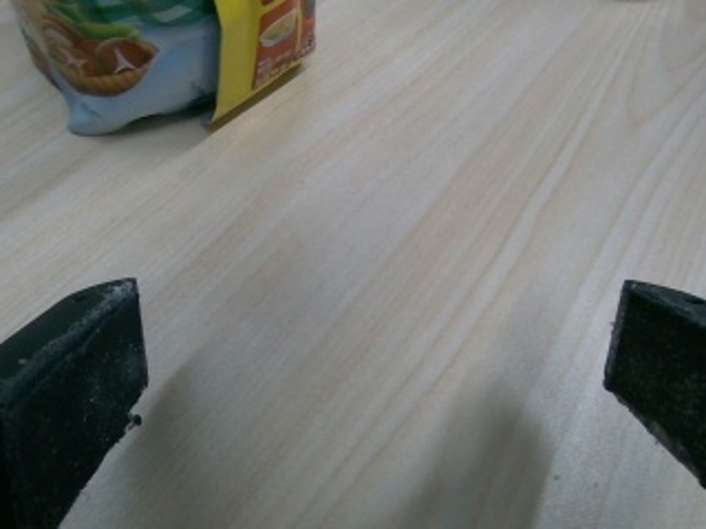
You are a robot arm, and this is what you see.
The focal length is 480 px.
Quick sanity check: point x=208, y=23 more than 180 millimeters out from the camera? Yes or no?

No

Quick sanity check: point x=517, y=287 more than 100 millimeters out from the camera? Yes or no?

Yes

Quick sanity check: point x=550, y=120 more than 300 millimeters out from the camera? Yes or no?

No

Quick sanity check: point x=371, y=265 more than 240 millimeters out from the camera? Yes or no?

No

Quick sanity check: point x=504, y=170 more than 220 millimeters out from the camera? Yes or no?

No

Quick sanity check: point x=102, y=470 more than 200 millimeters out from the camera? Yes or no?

No

